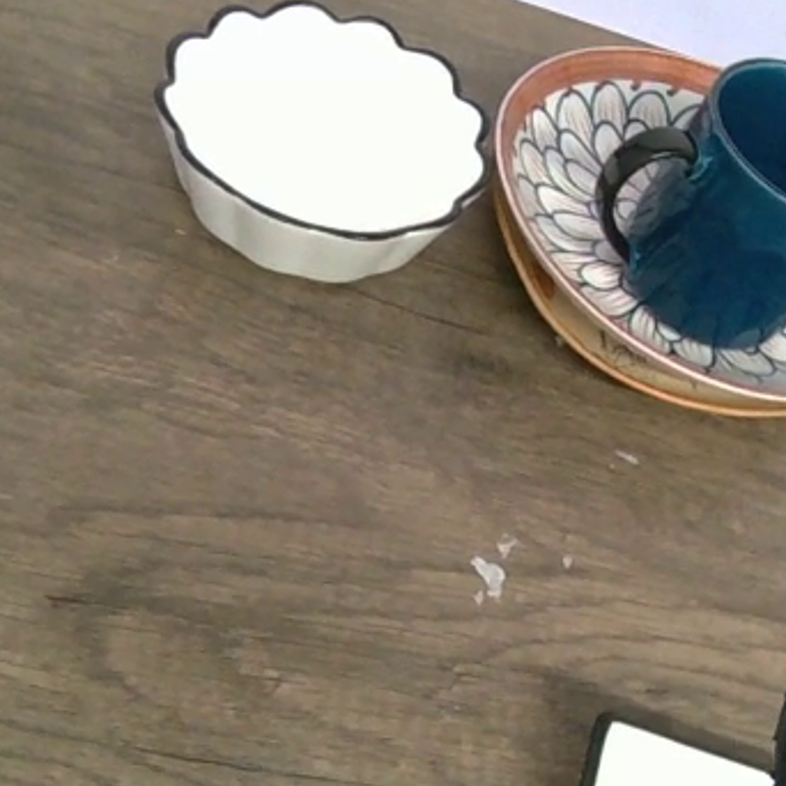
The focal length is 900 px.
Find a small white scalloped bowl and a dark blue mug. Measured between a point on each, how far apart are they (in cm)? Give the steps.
Small white scalloped bowl: at (325, 141), depth ≈ 40.9 cm
Dark blue mug: at (773, 201), depth ≈ 31.4 cm
Offset in the image plane ≈ 16.8 cm
Depth offset = 40.9 − 31.4 = 9.5 cm
Distance = √(offset in the image plane² + depth offset²) = √(16.8² + 9.5²) = 19.3 cm
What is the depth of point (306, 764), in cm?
27.8
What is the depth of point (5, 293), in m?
0.343
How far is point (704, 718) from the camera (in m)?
0.318
